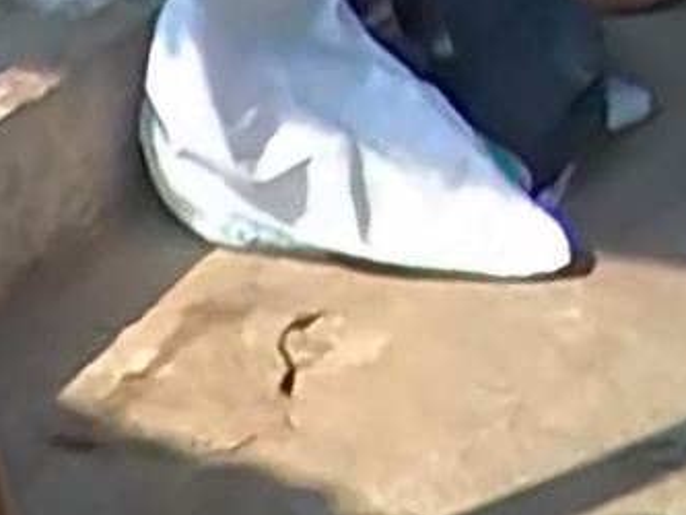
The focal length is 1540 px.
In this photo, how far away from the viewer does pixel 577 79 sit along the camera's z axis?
2.182 meters

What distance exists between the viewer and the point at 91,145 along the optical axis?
187.5 cm

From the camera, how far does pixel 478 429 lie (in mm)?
1554

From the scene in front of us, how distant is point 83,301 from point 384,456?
0.442 meters

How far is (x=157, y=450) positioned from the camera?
1510mm

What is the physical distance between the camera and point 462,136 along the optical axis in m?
1.802

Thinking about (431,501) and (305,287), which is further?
(305,287)

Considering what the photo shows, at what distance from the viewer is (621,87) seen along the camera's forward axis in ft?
6.913

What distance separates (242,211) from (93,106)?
0.937 ft

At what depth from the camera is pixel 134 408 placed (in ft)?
5.245

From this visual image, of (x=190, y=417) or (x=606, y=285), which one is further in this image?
(x=606, y=285)

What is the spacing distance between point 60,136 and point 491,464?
69.0 centimetres

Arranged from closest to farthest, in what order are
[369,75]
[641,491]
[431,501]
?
[431,501], [641,491], [369,75]

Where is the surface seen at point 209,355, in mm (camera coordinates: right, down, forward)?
(-148, 108, 1701)

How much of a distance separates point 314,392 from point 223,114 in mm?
322

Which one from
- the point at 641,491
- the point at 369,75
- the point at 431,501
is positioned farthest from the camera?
the point at 369,75

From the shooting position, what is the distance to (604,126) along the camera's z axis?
6.992ft

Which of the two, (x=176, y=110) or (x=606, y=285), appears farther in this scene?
(x=606, y=285)

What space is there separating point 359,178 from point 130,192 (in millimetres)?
297

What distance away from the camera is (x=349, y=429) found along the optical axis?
1533 mm

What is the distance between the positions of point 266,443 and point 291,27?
1.641ft

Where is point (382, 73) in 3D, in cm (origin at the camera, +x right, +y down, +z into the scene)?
(4.4, -20.9, 177.1)

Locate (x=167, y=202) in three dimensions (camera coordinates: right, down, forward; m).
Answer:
(-0.208, -0.065, 1.825)
